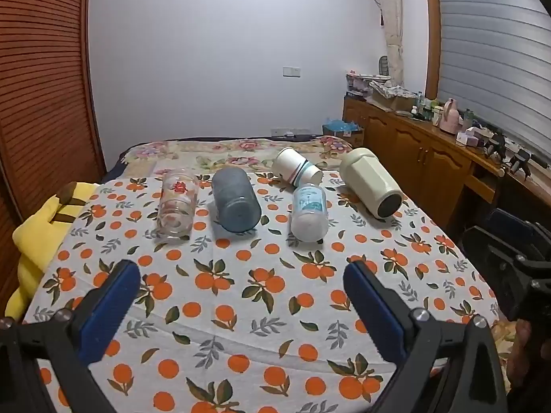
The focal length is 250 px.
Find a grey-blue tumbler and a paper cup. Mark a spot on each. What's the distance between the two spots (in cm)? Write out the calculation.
Grey-blue tumbler: pixel (237, 205), depth ≈ 34.4 cm
Paper cup: pixel (290, 165), depth ≈ 46.9 cm
Offset across the image ≈ 12.2 cm
Depth offset = 46.9 - 34.4 = 12.5 cm
Total distance = sqrt(offset across the image^2 + depth offset^2) = sqrt(12.2^2 + 12.5^2) = 17.5 cm
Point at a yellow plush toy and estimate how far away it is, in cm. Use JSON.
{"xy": [42, 232], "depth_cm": 42.5}
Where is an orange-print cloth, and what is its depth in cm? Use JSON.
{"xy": [246, 329], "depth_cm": 23.0}
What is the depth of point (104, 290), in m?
0.076
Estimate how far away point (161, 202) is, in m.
0.353
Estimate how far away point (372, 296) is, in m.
0.078
